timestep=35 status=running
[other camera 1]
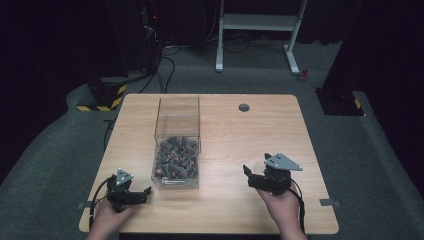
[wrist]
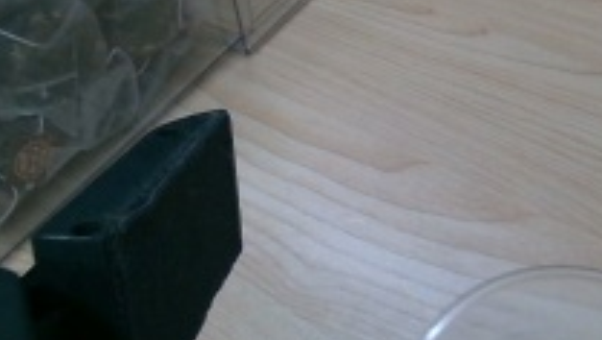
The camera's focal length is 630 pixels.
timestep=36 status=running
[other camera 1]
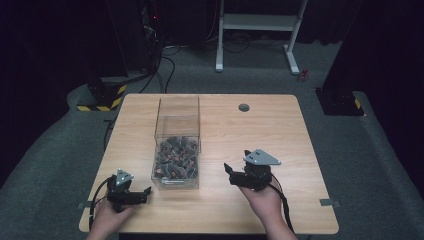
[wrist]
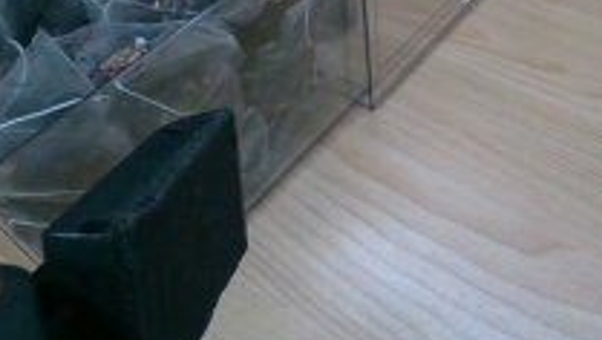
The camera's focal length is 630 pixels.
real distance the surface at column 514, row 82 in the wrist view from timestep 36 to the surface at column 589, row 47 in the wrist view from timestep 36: 2.0 in
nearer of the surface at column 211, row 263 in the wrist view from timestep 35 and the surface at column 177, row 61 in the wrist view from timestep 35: the surface at column 211, row 263 in the wrist view from timestep 35
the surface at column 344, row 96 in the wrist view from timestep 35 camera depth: 11.8 in
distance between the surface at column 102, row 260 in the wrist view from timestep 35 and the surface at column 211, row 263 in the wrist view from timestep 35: 0.9 in
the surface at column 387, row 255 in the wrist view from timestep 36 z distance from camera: 9.8 in
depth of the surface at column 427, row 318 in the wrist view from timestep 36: 9.0 in
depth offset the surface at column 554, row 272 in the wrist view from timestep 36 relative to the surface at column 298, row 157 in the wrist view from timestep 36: -1.9 in
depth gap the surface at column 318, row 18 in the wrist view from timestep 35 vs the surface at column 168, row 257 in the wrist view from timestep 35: 10.2 in
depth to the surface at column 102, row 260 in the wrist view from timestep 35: 2.7 in
